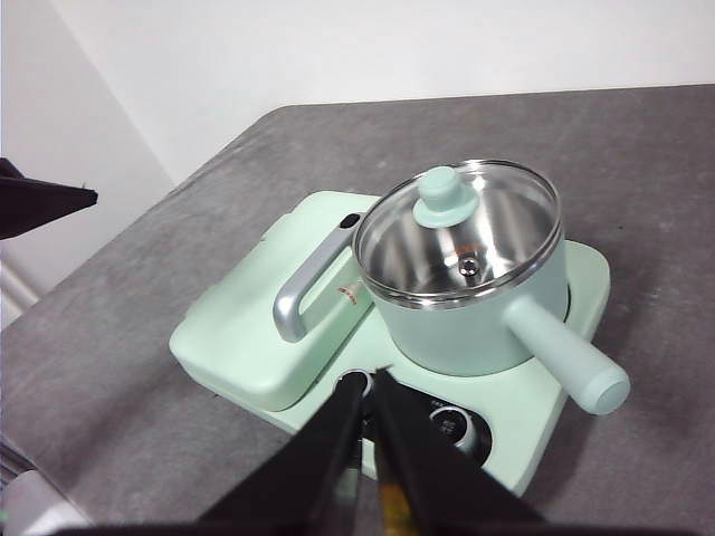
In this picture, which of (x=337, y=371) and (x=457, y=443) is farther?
(x=337, y=371)

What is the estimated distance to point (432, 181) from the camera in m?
0.357

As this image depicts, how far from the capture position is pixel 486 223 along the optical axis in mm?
384

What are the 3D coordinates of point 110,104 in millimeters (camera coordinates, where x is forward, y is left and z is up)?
(1431, 724, 459)

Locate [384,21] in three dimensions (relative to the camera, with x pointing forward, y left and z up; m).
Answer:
(0.846, -0.031, 0.409)

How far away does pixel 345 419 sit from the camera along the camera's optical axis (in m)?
0.095

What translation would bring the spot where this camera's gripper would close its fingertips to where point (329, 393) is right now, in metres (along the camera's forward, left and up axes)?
(0.294, 0.032, -0.076)

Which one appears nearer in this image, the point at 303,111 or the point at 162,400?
the point at 162,400

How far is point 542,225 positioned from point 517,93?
0.515 metres

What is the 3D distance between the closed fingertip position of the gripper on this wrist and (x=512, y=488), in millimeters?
241

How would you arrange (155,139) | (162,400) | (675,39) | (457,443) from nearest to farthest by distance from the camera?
(457,443) < (162,400) < (675,39) < (155,139)

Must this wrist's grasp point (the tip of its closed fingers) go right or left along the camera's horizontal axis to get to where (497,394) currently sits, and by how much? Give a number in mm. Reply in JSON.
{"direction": "right", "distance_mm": 94}

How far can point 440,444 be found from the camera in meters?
0.086

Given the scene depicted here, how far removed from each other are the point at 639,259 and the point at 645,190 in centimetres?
10.9

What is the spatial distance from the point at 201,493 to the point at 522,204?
0.372 m

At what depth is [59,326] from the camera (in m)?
0.743

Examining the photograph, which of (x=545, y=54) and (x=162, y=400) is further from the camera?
(x=545, y=54)

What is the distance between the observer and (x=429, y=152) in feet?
2.490

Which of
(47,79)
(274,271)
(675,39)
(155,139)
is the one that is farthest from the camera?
(155,139)

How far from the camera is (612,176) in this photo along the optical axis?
582 millimetres

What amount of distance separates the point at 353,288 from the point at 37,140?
1.244 meters

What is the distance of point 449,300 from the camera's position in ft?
1.095

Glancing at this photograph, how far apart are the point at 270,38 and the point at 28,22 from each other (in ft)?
2.315

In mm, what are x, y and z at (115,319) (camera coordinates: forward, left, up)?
(708, 350, -75)

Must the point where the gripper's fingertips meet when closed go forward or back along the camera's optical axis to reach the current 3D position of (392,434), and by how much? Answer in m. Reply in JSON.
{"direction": "back", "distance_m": 0.033}

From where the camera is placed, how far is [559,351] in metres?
0.305

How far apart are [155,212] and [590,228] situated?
0.735 meters
